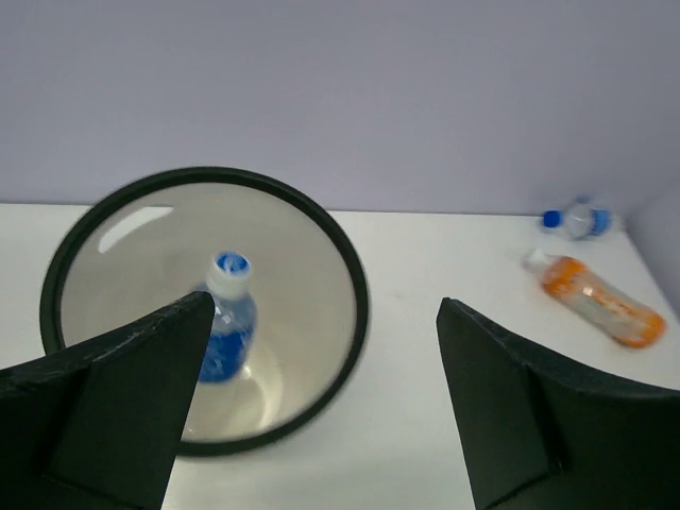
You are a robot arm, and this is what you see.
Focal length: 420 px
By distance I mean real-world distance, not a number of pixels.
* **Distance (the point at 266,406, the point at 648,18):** 0.589 meters
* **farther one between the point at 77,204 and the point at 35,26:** the point at 77,204
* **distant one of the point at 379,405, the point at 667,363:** the point at 667,363
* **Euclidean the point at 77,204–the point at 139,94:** 0.202 meters
